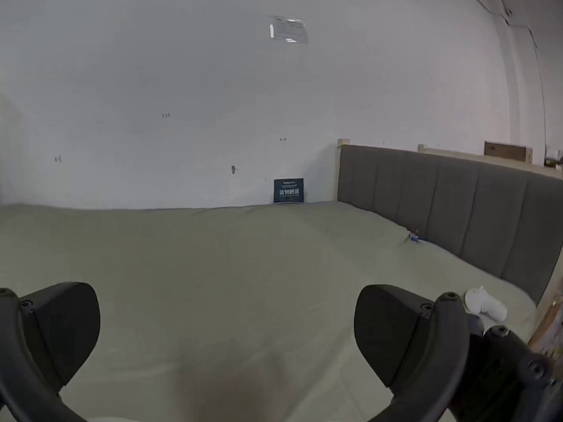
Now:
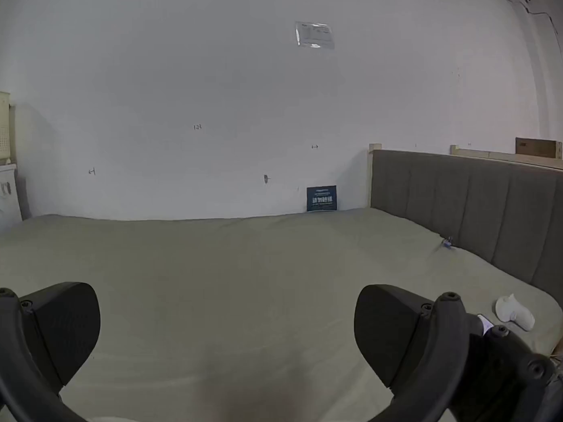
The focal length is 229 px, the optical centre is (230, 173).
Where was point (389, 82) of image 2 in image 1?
[360, 81]
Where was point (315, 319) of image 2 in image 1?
[284, 307]
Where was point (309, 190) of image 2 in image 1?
[276, 182]
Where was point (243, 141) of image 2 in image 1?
[212, 132]
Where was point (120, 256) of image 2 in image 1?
[85, 246]
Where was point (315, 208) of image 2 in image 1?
[282, 200]
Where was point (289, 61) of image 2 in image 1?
[262, 54]
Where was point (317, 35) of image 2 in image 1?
[291, 30]
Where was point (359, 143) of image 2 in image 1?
[327, 138]
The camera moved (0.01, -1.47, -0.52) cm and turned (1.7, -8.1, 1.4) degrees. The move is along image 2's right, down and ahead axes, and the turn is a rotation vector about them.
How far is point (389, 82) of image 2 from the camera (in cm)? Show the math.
Same point in image 1: (360, 81)
Lens distortion: too large to triangulate
Depth by eye ≈ 110.7 cm
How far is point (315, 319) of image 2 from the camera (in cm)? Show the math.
Same point in image 1: (284, 307)
Lens distortion: too large to triangulate
Depth by eye ≈ 39.0 cm
